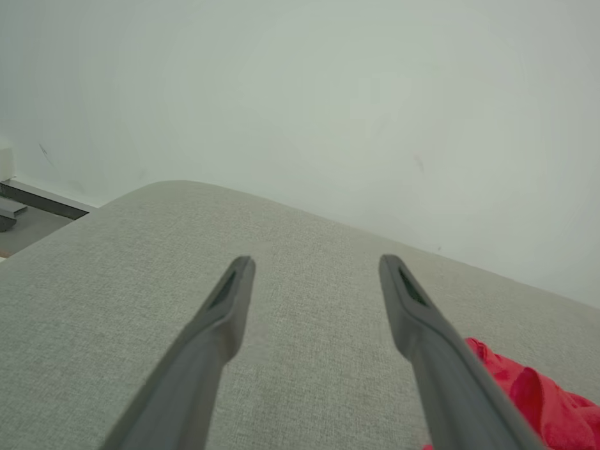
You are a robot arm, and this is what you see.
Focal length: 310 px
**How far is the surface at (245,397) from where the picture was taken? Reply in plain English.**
The surface at (245,397) has a depth from the camera of 19 centimetres.

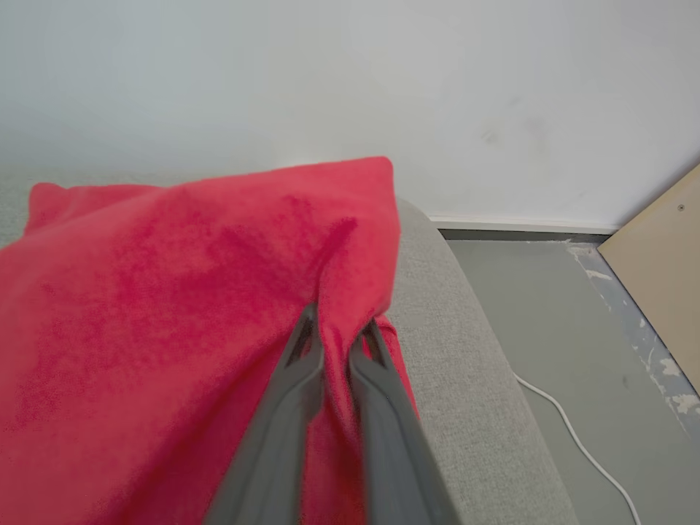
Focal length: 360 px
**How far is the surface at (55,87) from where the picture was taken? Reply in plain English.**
The surface at (55,87) has a depth from the camera of 39 centimetres.

